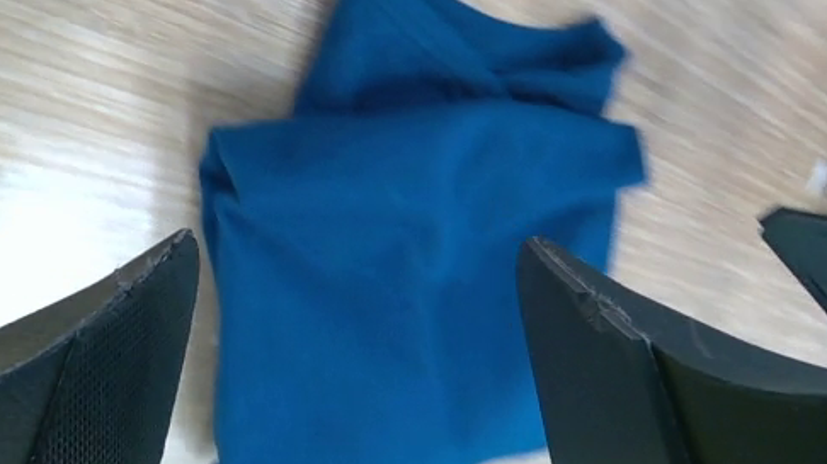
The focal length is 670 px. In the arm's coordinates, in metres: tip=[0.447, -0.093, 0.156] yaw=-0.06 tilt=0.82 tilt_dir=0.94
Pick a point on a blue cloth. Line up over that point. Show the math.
Blue cloth: at (446, 138)
Spot straight below the gripper: (212, 157)
Gap right in the picture ≈ 0.092 m
Gap up in the picture ≈ 0.002 m
Picture right, in the arm's axes = (cos(yaw), sin(yaw)) = (cos(-0.06), sin(-0.06)) = (0.998, -0.060)
Picture up, in the arm's axes = (-sin(yaw), cos(yaw)) = (0.060, 0.998)
Move = gap right · picture right + gap up · picture up = 0.092 · (0.998, -0.060) + 0.002 · (0.060, 0.998) = (0.092, -0.004) m
Target = tip + move = (0.447, -0.093) + (0.092, -0.004) = (0.539, -0.097) m
Length of the move = √(0.092² + (-0.004)²) = 0.092 m
Already lined up (within 0.02 m)? 0.092 ≥ 0.02, so no
